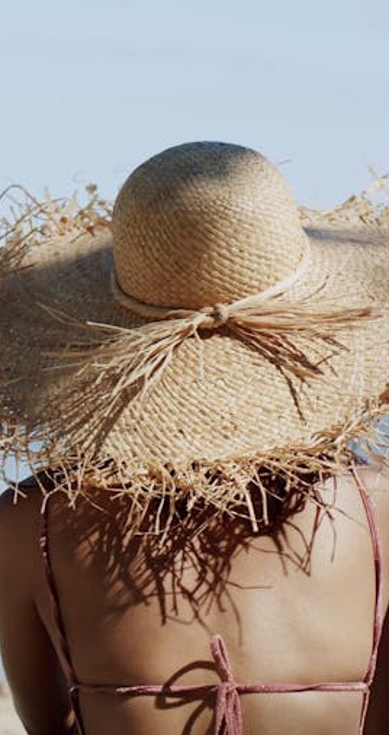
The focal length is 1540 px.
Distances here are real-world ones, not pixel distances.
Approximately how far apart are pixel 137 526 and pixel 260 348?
350mm

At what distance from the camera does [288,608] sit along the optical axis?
2405 mm

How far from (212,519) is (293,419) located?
200 mm

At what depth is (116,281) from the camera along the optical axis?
270cm

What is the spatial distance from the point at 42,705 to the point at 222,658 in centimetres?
52

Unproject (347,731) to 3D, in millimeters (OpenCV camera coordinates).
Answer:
(249, 590, 2464)

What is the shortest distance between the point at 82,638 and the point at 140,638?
4.6 inches

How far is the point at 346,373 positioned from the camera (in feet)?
8.07

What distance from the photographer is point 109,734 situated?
2429mm

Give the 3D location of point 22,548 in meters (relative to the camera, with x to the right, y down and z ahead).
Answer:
(-0.28, 0.30, 2.53)

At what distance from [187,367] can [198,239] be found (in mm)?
212

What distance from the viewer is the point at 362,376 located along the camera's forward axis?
8.07 feet

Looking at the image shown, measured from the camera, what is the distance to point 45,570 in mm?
2484

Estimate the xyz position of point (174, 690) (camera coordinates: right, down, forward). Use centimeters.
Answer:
(-3, 51, 238)

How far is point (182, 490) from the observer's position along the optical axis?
232 cm

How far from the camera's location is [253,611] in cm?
239

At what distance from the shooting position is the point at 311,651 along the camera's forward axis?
2.42 meters

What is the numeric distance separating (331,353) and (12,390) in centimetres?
54
